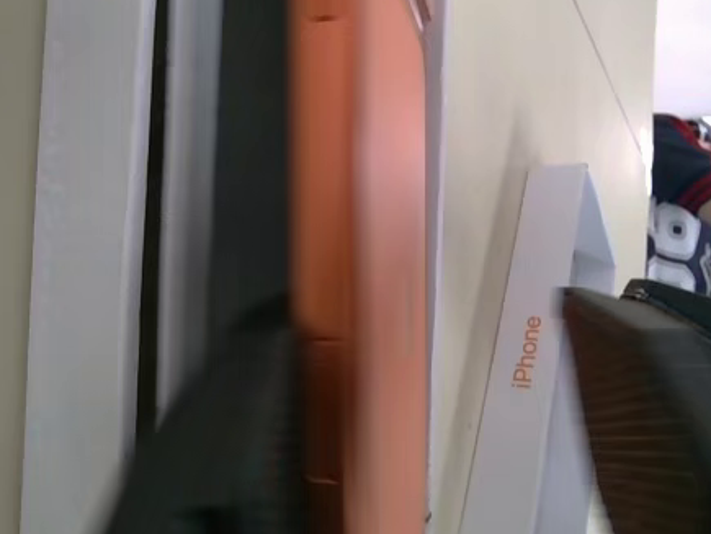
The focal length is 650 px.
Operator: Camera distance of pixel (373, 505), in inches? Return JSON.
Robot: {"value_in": 3.7}
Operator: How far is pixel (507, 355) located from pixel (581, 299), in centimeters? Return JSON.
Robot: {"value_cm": 17.0}
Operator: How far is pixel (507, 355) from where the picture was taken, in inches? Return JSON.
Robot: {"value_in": 10.2}
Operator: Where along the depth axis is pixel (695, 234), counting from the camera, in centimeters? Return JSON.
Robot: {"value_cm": 95.8}
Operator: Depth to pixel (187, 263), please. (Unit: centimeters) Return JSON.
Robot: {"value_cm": 10.2}
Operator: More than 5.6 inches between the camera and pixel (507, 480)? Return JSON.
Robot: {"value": true}
